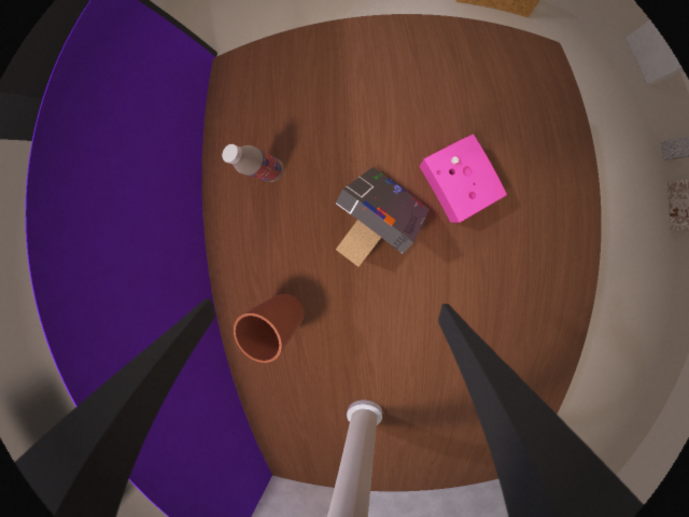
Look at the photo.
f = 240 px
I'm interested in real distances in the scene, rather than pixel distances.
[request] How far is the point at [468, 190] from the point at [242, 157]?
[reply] 0.377 m.
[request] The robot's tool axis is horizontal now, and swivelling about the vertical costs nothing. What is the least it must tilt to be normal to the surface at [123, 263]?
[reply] 0 degrees.
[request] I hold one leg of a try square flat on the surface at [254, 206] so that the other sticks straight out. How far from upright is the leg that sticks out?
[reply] 0 degrees.
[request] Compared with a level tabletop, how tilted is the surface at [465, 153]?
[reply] 0 degrees.
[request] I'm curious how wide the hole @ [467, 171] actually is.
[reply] 0.018 m.
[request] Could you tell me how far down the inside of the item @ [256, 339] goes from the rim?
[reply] 0.135 m.
